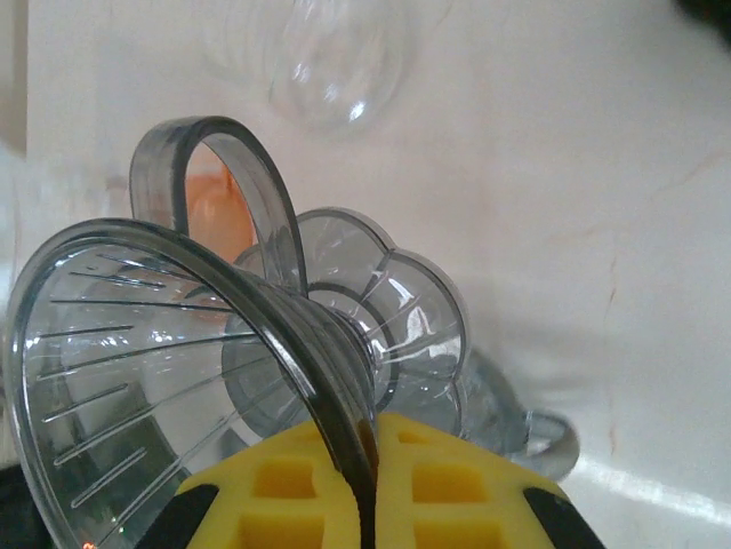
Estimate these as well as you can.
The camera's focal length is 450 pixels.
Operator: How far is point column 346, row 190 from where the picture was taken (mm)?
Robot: Point column 346, row 190 sits about 312 millimeters away.
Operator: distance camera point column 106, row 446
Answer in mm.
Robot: About 123 millimeters from the camera.
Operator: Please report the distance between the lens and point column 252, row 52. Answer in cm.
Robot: Depth: 35.1 centimeters.
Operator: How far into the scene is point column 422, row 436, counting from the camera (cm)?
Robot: Roughly 7.9 centimeters.
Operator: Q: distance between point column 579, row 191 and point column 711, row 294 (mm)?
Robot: 77 millimeters
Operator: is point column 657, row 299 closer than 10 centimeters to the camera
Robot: No.
